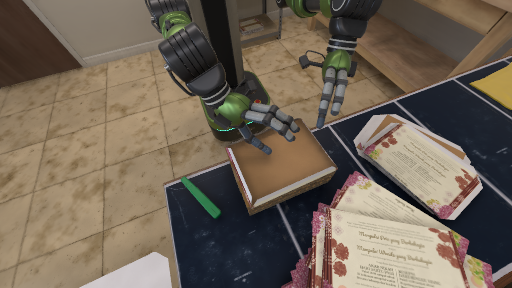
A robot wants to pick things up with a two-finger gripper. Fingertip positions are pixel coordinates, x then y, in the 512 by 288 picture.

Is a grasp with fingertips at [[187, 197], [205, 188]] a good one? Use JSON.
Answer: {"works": true}

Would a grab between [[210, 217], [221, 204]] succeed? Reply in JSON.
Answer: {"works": false, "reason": "off_balance"}

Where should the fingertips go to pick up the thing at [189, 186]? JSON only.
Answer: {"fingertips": [[194, 203], [206, 191]]}

